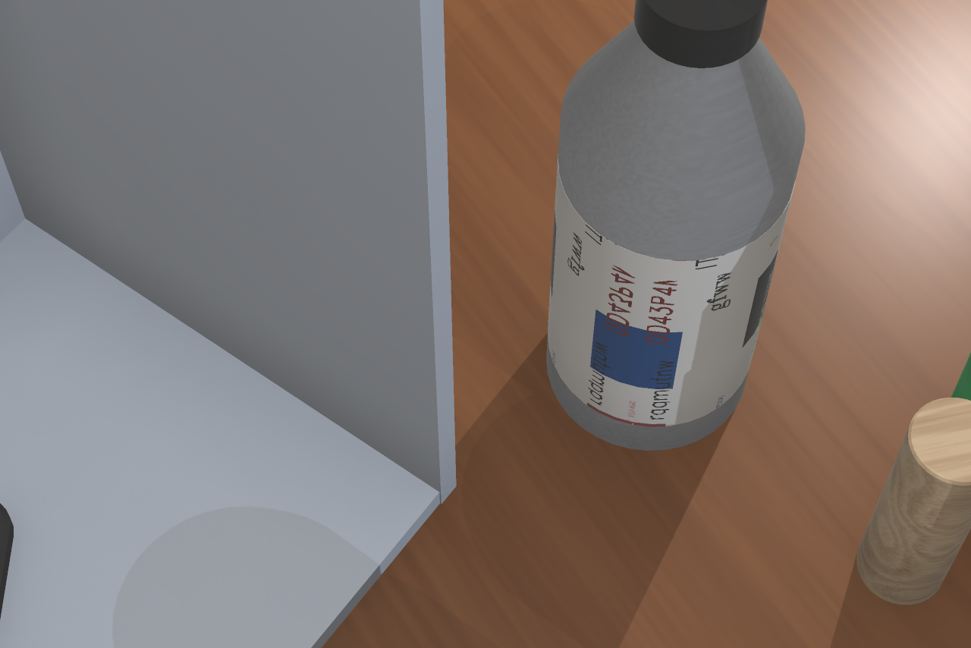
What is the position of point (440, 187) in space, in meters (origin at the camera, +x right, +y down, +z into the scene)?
(-0.010, -0.030, 0.408)

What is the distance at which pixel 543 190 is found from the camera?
0.59 m

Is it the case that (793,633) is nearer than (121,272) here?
Yes

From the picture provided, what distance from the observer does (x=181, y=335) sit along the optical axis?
0.56 m

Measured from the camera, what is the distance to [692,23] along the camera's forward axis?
41.0cm

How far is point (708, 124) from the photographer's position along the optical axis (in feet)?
1.42

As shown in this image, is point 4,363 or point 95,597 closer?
point 95,597

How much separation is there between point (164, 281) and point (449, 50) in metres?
0.14

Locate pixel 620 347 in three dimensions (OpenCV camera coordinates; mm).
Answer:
(37, 7, 500)

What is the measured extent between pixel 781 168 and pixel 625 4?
0.20 meters

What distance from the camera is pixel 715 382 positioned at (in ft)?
1.70

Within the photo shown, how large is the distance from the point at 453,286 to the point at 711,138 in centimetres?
15.9

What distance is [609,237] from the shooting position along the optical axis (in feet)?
1.51

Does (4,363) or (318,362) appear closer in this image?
(318,362)

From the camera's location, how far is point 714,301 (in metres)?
0.48

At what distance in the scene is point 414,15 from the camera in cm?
35.6

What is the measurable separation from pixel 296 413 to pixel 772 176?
17.1cm
